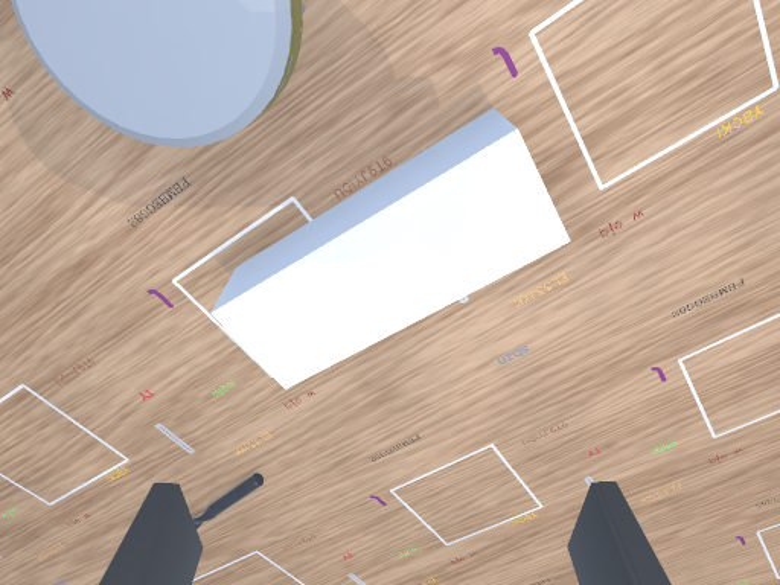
hand lined up w/ the can to within 5 cm? Write 1 for yes and 0 for no.
0
hand lined up w/ the spot at pixel <148, 12> to within 5 cm? Write 1 for yes and 0 for no.
0
Along the gripper's forward direction, how far do the fingertips have left to the drill bit? Tell me briefly.
That'd be 12.5 cm.
In image terms, is the drill bit left of the end effector? Write 1 for yes and 0 for no.
1
If the hand keeps moving straight where it points, how far until the fingertips are level with the block? Tell me briefly.
Roughly 10.4 cm ahead of the tips.
Would the gripper still be short of the can after advancing 7 cm in the direction it points? Write 1 for yes and 0 for no.
1
How far the fingers are from the spot at pixel <698, 538>? Tell me briefly.
That's about 36.0 cm.
